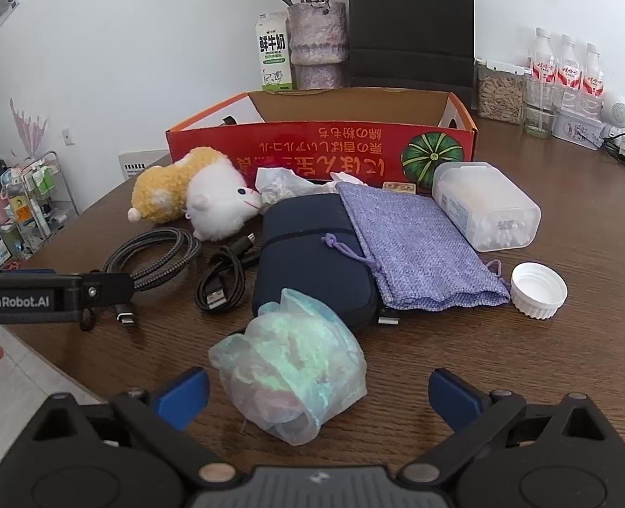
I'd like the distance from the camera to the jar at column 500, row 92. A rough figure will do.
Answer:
564 mm
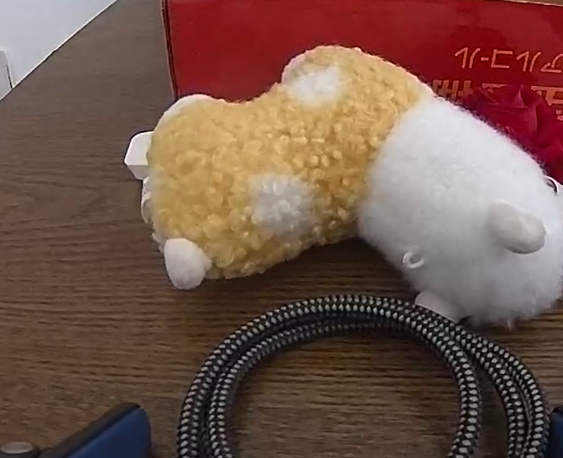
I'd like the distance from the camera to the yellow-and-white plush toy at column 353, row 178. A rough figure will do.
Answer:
187 mm
